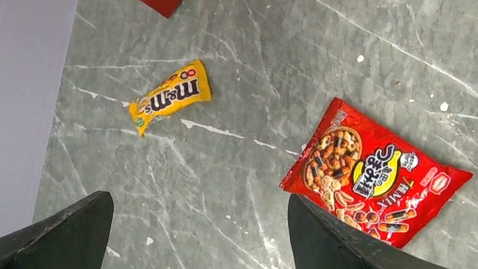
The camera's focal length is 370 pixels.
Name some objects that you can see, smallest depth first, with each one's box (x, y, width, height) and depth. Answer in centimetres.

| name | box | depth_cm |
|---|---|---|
| red snack bag | [280, 98, 192, 149] | 36.2 |
| yellow candy packet | [128, 59, 83, 78] | 47.8 |

